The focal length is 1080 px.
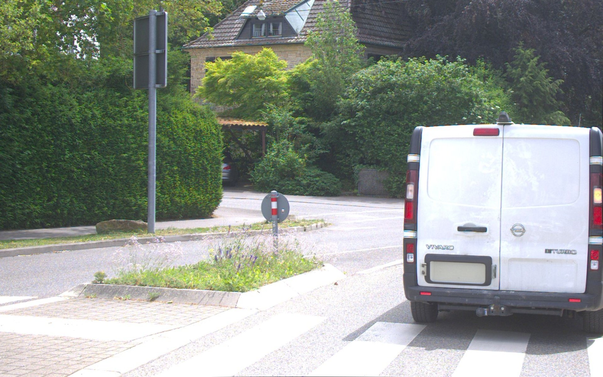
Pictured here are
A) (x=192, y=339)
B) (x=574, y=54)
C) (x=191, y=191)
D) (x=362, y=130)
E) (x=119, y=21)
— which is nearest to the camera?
(x=192, y=339)

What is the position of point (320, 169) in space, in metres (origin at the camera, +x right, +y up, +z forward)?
(0.83, 0.61, 42.92)

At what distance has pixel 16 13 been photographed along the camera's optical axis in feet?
58.2

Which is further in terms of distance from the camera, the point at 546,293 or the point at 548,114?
the point at 548,114

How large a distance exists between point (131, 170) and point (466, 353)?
58.5 feet

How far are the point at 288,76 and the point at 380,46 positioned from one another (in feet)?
21.7

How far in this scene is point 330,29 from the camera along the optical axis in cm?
4685

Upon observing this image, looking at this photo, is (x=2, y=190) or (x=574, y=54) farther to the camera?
(x=574, y=54)

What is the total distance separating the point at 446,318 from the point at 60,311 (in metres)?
3.82

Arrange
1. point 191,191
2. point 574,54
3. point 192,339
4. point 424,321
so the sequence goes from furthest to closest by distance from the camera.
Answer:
point 574,54, point 191,191, point 424,321, point 192,339

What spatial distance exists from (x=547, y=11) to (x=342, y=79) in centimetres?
1619

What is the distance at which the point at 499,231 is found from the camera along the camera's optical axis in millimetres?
9345

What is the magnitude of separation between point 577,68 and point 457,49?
17.8 ft

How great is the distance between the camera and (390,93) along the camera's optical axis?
43.5 m

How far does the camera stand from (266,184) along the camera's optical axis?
42.5m

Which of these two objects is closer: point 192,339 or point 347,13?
point 192,339

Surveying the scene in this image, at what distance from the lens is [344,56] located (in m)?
46.1

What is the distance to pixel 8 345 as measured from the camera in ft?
28.8

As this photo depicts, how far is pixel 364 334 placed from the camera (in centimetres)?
993

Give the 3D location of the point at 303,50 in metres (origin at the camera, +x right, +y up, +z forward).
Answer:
(0.19, 6.40, 51.55)

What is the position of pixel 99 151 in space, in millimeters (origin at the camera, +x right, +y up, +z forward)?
(-4686, 760, 25179)

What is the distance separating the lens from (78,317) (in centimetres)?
1042

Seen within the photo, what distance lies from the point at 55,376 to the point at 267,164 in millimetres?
35696
